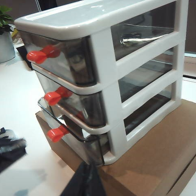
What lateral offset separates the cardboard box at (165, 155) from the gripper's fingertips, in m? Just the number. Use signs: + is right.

0.08

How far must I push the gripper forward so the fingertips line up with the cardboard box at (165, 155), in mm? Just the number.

87

